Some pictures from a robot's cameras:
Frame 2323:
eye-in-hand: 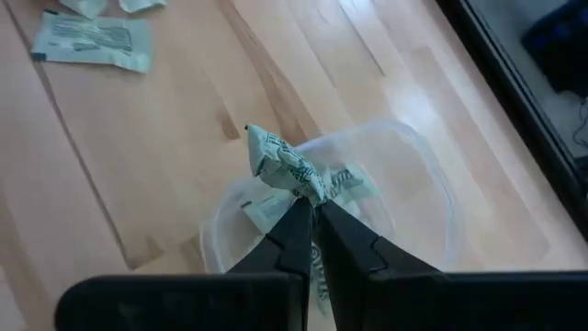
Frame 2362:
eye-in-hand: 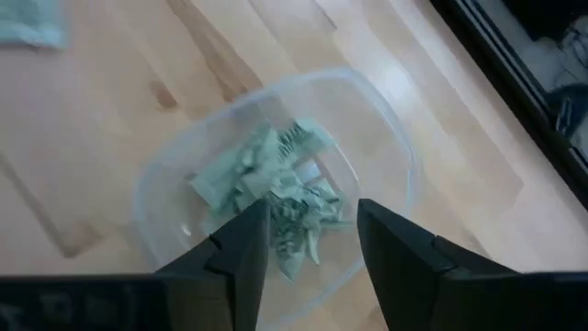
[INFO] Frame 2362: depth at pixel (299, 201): 16.1 centimeters.
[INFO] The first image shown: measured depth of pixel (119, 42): 17.8 centimeters.
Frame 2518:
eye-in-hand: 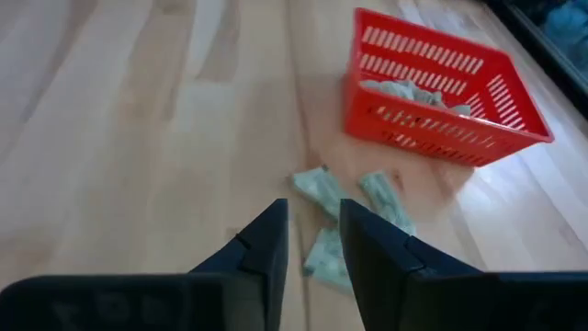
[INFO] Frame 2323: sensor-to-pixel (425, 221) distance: 22.9 centimeters.
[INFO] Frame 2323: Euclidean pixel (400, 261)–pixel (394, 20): 28.3 centimeters.
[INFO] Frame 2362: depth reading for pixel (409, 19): 27.8 centimeters.
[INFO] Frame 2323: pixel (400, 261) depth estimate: 6.3 centimeters.
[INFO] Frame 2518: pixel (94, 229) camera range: 16.3 centimeters.
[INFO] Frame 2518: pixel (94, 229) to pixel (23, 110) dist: 10.4 centimeters.
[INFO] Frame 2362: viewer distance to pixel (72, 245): 14.2 centimeters.
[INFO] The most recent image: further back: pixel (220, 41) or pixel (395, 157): Pixel (220, 41).
